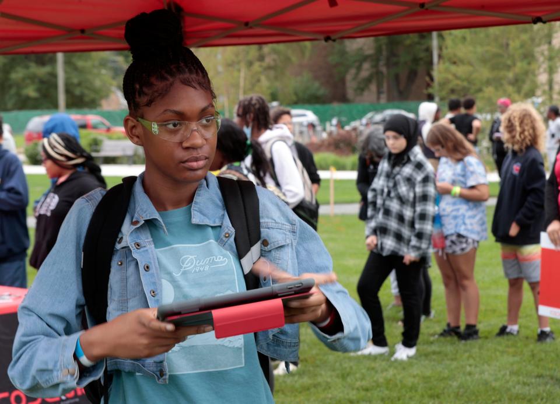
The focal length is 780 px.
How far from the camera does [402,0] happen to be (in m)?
3.45

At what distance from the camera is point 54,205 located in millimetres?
5922

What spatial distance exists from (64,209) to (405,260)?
318cm

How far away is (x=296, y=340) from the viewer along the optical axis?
7.51 ft

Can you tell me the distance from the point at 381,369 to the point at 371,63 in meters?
57.5

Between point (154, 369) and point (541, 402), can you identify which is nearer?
point (154, 369)

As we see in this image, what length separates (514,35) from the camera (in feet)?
79.4

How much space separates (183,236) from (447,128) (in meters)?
6.11

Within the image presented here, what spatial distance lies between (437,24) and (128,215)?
222 cm

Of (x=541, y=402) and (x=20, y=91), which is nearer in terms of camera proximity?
(x=541, y=402)

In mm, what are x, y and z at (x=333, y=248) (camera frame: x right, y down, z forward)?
(917, 791, 13438)

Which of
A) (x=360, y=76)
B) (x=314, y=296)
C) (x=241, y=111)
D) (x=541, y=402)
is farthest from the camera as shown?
(x=360, y=76)

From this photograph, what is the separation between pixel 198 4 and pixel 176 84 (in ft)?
4.48

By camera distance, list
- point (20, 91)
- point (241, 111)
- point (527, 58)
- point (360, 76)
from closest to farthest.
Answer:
point (241, 111) < point (527, 58) < point (20, 91) < point (360, 76)

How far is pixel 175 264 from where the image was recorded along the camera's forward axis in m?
2.18

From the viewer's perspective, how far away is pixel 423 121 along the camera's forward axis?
13.4m

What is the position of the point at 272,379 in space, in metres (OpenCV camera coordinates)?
(-0.05, 1.15, 5.07)

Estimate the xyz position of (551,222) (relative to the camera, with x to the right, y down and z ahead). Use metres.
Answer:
(2.16, 0.17, 6.21)

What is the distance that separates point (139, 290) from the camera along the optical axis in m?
2.16

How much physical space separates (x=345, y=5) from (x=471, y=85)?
24.6 metres

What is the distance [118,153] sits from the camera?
32250 mm

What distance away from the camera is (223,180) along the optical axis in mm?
2385

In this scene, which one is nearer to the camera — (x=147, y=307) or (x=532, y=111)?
(x=147, y=307)
